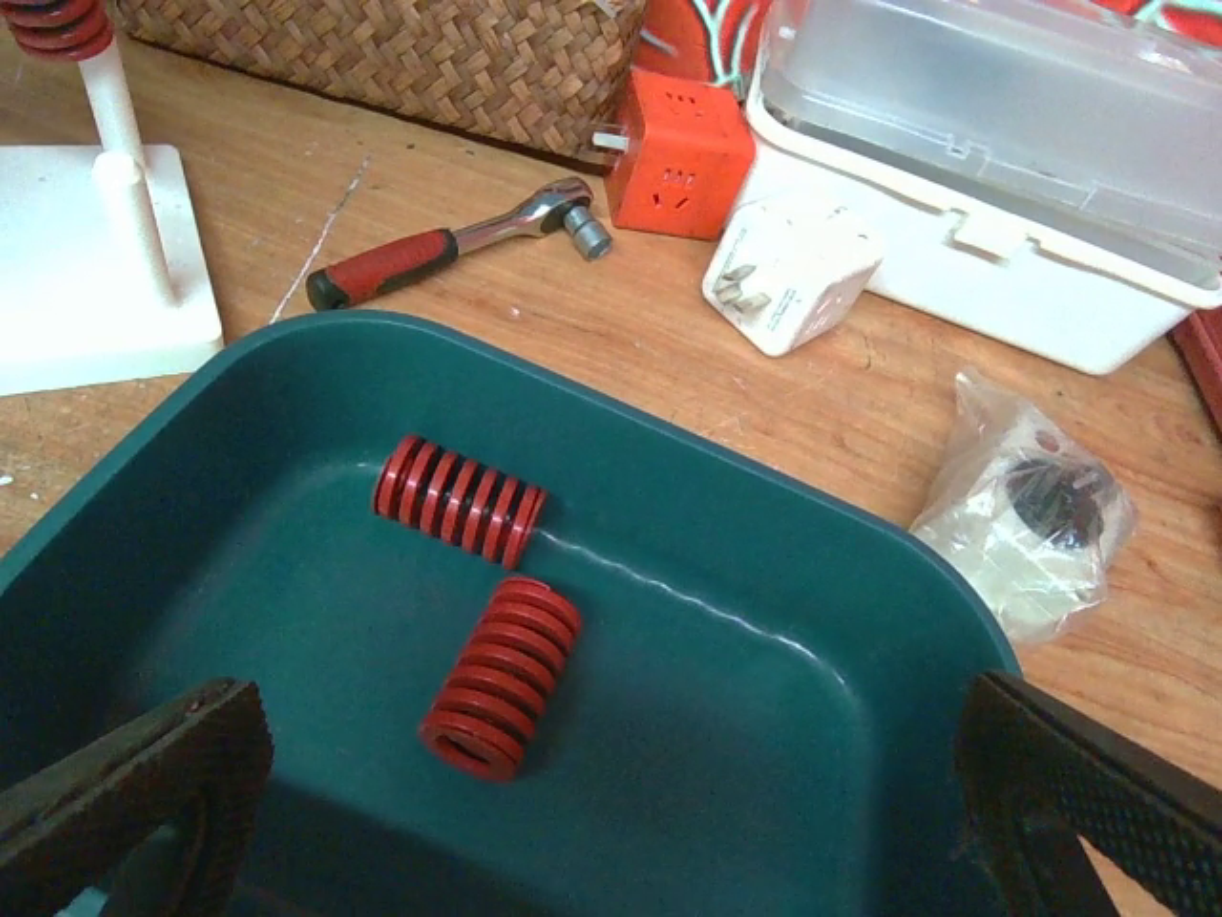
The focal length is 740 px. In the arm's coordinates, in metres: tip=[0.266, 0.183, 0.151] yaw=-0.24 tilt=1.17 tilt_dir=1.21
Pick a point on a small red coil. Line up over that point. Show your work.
Small red coil: at (478, 726)
Where the gripper would land: (481, 887)
Error right in the picture ≈ -0.008 m
Error up in the picture ≈ 0.033 m
Picture right, in the arm's axes = (cos(yaw), sin(yaw)) = (cos(-0.24), sin(-0.24)) = (0.971, -0.238)
Picture up, in the arm's axes = (-sin(yaw), cos(yaw)) = (0.238, 0.971)
Move = error right × picture right + error up × picture up = -0.008 × (0.971, -0.238) + 0.033 × (0.238, 0.971) = (0.000, 0.034) m
Target = tip + move = (0.266, 0.183) + (0.000, 0.034) = (0.266, 0.217) m
Length of the move = √(0.000² + 0.034²) = 0.034 m
Lined up already (within 0.02 m)? 0.034 ≥ 0.02, so no
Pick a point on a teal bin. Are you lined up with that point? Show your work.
Teal bin: at (739, 753)
Where the gripper would land: (481, 887)
Error right in the picture ≈ 0.079 m
Error up in the picture ≈ 0.041 m
Picture right, in the arm's axes = (cos(yaw), sin(yaw)) = (cos(-0.24), sin(-0.24)) = (0.971, -0.238)
Picture up, in the arm's axes = (-sin(yaw), cos(yaw)) = (0.238, 0.971)
Move = error right × picture right + error up × picture up = 0.079 × (0.971, -0.238) + 0.041 × (0.238, 0.971) = (0.086, 0.021) m
Target = tip + move = (0.266, 0.183) + (0.086, 0.021) = (0.352, 0.204) m
Length of the move = √(0.086² + 0.021²) = 0.089 m
Lined up (within 0.02 m)? 0.089 ≥ 0.02, so no
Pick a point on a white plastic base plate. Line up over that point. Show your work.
White plastic base plate: at (79, 325)
Where the gripper would land: (481, 887)
Error right in the picture ≈ -0.160 m
Error up in the picture ≈ 0.159 m
Picture right, in the arm's axes = (cos(yaw), sin(yaw)) = (cos(-0.24), sin(-0.24)) = (0.971, -0.238)
Picture up, in the arm's axes = (-sin(yaw), cos(yaw)) = (0.238, 0.971)
Move = error right × picture right + error up × picture up = -0.160 × (0.971, -0.238) + 0.159 × (0.238, 0.971) = (-0.118, 0.192) m
Target = tip + move = (0.266, 0.183) + (-0.118, 0.192) = (0.148, 0.375) m
Length of the move = √((-0.118)² + 0.192²) = 0.225 m
Lined up already (within 0.02 m)? 0.225 ≥ 0.02, so no
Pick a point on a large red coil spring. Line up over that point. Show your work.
Large red coil spring: at (62, 29)
Where the gripper would land: (481, 887)
Error right in the picture ≈ -0.173 m
Error up in the picture ≈ 0.222 m
Picture right, in the arm's axes = (cos(yaw), sin(yaw)) = (cos(-0.24), sin(-0.24)) = (0.971, -0.238)
Picture up, in the arm's axes = (-sin(yaw), cos(yaw)) = (0.238, 0.971)
Move = error right × picture right + error up × picture up = -0.173 × (0.971, -0.238) + 0.222 × (0.238, 0.971) = (-0.115, 0.257) m
Target = tip + move = (0.266, 0.183) + (-0.115, 0.257) = (0.151, 0.440) m
Length of the move = √((-0.115)² + 0.257²) = 0.282 m
Lined up already (within 0.02 m)? 0.282 ≥ 0.02, so no
